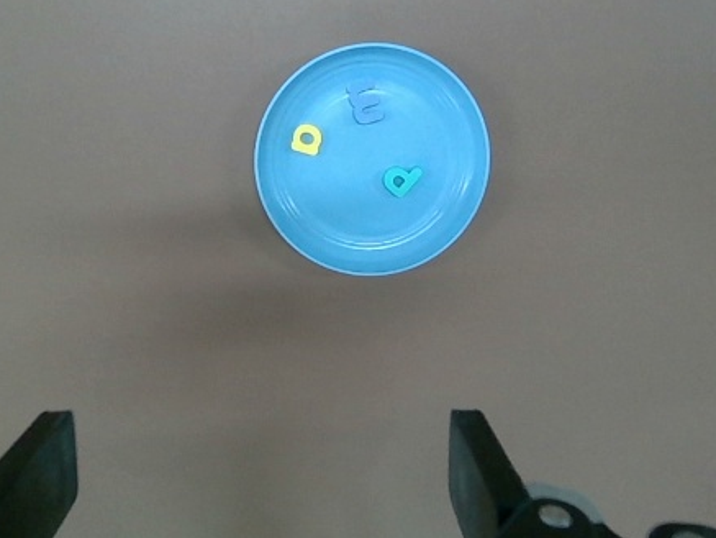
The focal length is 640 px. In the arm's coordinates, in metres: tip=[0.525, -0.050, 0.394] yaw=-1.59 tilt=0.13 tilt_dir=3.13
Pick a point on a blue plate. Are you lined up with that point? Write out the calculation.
Blue plate: pixel (348, 227)
Going straight down, the gripper lands at: (291, 159)
Offset right in the picture ≈ 0.048 m
Offset up in the picture ≈ -0.062 m
Picture right, in the arm's axes = (cos(yaw), sin(yaw)) = (cos(-1.59), sin(-1.59)) = (-0.019, -1.000)
Picture up, in the arm's axes = (-sin(yaw), cos(yaw)) = (1.000, -0.019)
Move = offset right × picture right + offset up × picture up = 0.048 × (-0.019, -1.000) + (-0.062) × (1.000, -0.019) = (-0.063, -0.047) m
Goal = tip + move = (0.525, -0.050) + (-0.063, -0.047) = (0.462, -0.097) m
Distance to move = √((-0.063)² + (-0.047)²) = 0.079 m
Lined up (within 0.02 m)? 0.079 ≥ 0.02, so no
